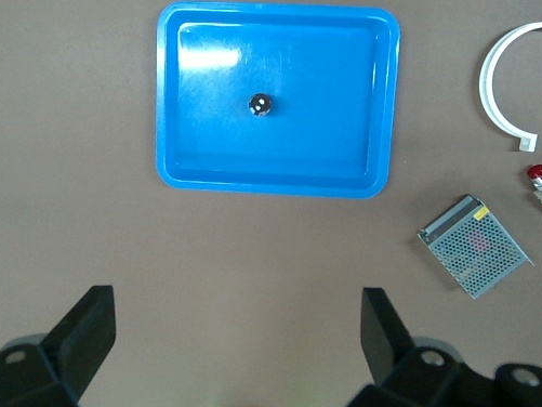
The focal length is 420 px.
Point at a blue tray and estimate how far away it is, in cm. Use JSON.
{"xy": [321, 63], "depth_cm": 60.7}
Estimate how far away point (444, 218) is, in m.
0.619
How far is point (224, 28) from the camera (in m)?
0.605
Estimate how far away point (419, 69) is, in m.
0.603
